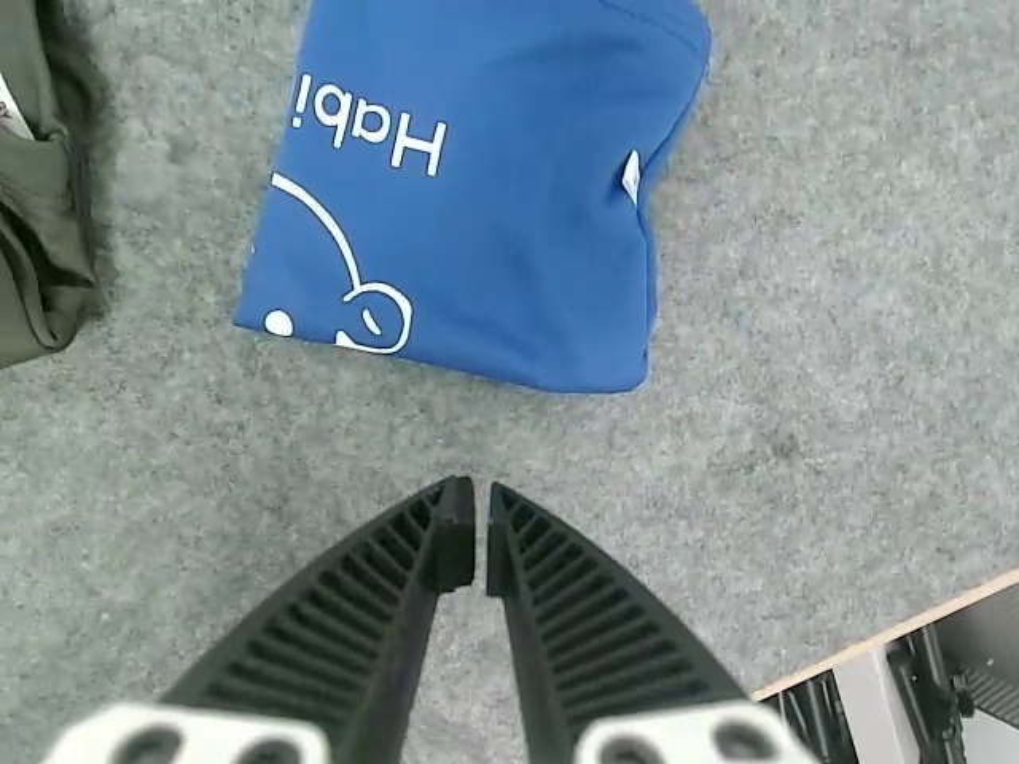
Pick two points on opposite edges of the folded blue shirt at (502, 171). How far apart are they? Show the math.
Physical span ≈ 13.6 cm
Edge pixels: (285, 128), (649, 201)
Span in pixels = √((649 − 285)² + (201 − 128)²) = 371 px
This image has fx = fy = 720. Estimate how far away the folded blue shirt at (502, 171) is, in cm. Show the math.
Depth = focal length × physical span / span in pixels = 720 × 13.6 / 371 = 26.4 cm
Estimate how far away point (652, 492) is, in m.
0.310
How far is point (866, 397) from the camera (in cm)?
33.1
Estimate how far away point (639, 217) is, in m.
0.275
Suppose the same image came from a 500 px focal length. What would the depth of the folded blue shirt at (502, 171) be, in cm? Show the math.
Depth = focal length × physical span / span in pixels = 500 × 13.6 / 371 = 18.3 cm
